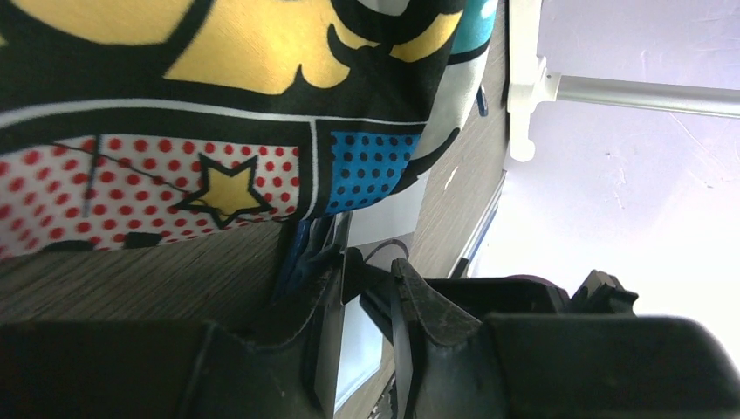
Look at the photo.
Any idea how far point (286, 110) is from point (367, 65)? Report lengths in mm. No need to be exact.
=> 22 millimeters
Any idea how far point (186, 138) is from point (374, 147)? Report lengths in mm. No need to be exact.
=> 40 millimeters
Any idea how far point (362, 81) is from point (255, 209)? Report lengths in mm. No need to be exact.
=> 37 millimeters
Please report the distance between the lens and point (286, 110). Report lengths in mm. No need to be exact.
=> 76 millimeters
